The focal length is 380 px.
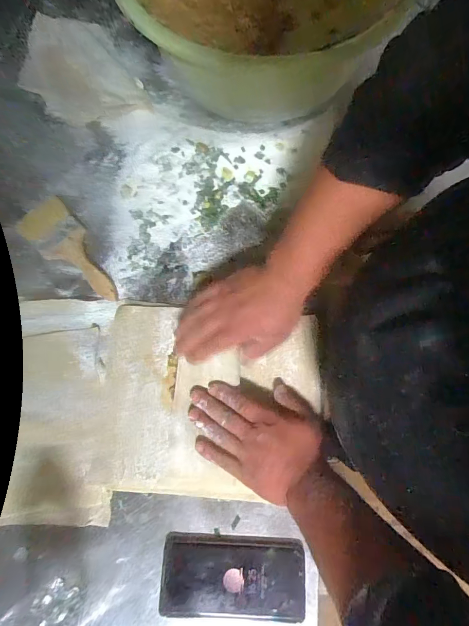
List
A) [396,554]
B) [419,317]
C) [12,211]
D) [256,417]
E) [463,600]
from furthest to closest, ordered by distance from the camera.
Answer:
1. [12,211]
2. [256,417]
3. [419,317]
4. [396,554]
5. [463,600]

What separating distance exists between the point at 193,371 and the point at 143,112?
18.49 inches

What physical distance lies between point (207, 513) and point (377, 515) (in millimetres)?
207

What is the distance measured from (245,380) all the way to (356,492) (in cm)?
18.8

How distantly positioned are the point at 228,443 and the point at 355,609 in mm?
195

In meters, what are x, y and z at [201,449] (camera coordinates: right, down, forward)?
(-0.039, 0.162, 0.448)

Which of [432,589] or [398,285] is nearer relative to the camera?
[432,589]

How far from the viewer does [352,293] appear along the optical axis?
0.406 meters

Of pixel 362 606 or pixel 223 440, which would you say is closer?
pixel 362 606

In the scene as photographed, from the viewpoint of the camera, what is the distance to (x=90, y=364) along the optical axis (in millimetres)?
520

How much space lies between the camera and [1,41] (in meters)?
0.648

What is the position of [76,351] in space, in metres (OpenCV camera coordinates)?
(-0.220, 0.053, 0.525)

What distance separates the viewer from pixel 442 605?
0.922ft

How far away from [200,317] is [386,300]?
0.690 feet

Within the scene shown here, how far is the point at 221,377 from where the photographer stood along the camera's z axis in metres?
0.484

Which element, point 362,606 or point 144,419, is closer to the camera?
point 362,606

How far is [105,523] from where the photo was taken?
1.486 feet

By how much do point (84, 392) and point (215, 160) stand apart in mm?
405

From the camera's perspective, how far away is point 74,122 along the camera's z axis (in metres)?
0.646

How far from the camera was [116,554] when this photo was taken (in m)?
0.445

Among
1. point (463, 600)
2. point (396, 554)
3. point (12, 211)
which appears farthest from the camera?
point (12, 211)

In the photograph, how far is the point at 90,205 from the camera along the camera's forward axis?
0.602m

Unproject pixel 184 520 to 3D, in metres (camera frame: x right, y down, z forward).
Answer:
(-0.061, 0.252, 0.459)
